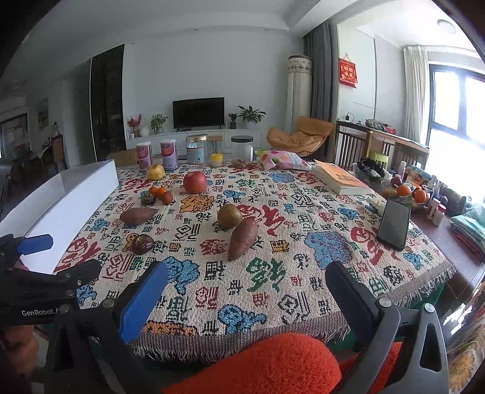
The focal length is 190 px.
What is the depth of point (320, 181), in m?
0.60
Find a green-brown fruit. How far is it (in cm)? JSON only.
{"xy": [229, 216], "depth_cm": 34.1}
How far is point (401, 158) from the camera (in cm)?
224.5
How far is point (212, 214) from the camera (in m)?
0.41
